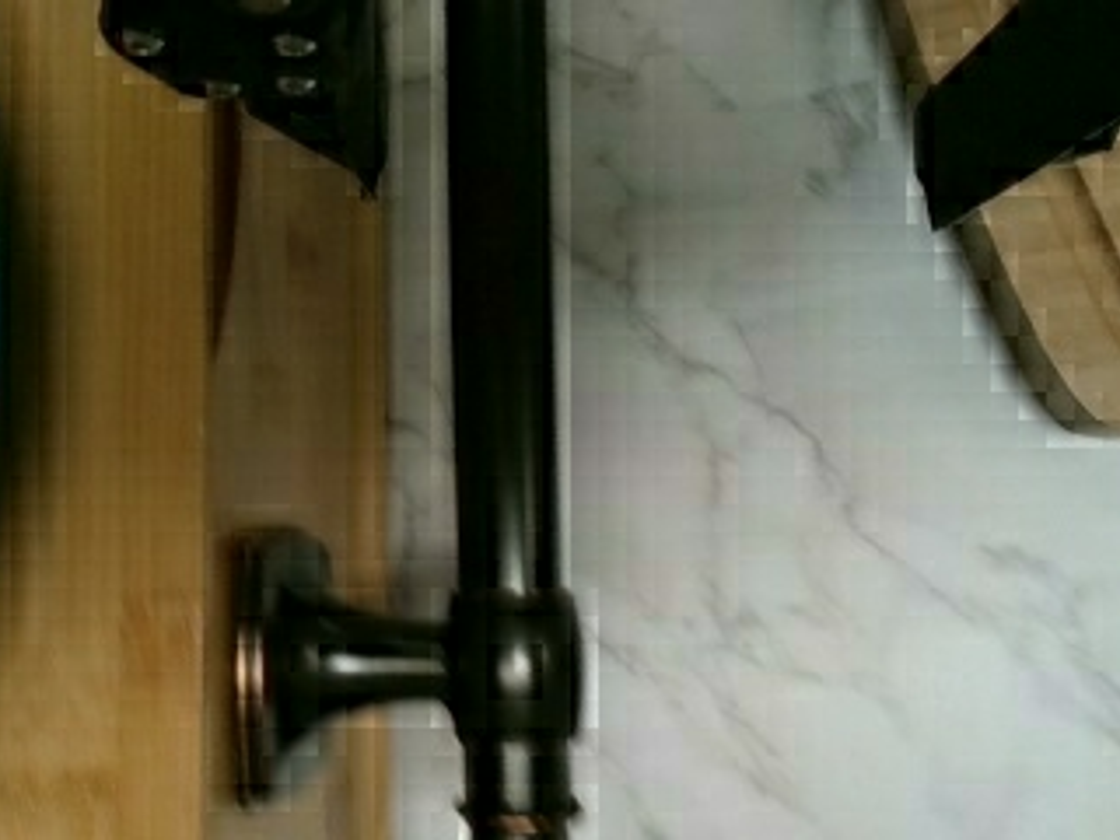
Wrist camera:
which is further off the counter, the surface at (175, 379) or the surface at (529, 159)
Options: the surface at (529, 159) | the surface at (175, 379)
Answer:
the surface at (175, 379)
